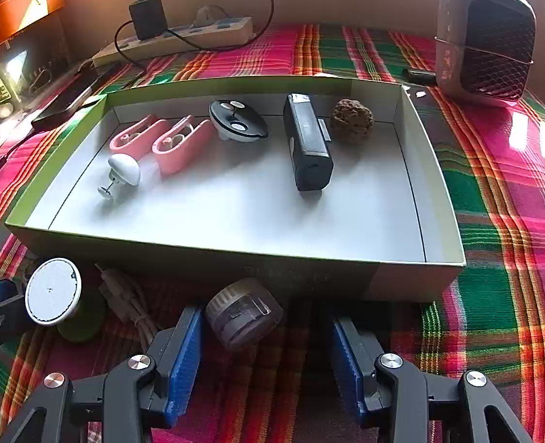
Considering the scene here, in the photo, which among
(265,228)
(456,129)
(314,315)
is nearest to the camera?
(314,315)

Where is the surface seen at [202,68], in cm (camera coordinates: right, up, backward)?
(-7.8, 17.5, -30.3)

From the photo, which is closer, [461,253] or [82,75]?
[461,253]

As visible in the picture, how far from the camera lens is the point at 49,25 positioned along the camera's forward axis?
1.144 ft

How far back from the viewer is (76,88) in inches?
12.14

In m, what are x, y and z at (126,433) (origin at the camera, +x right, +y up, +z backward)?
(-0.032, -0.047, -0.048)

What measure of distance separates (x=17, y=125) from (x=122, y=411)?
483 millimetres

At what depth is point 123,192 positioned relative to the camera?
0.181m

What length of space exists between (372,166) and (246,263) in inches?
4.45

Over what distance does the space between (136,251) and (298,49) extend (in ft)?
1.061

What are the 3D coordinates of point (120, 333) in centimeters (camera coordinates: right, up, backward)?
(-7.4, -5.4, -12.4)

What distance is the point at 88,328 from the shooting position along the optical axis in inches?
4.79

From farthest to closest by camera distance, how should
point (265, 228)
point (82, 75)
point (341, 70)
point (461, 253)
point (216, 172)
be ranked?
point (82, 75) → point (341, 70) → point (216, 172) → point (265, 228) → point (461, 253)

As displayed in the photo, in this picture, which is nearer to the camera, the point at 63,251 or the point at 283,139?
the point at 63,251

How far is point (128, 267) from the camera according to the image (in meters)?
0.130

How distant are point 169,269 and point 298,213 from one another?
74 mm

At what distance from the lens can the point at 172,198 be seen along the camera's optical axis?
174mm

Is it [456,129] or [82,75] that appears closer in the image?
[456,129]

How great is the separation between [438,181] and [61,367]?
212 mm

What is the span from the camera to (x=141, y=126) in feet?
0.670

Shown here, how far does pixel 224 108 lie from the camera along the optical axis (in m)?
0.193

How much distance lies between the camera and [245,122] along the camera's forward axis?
19.2 centimetres

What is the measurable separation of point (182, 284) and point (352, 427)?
0.328ft
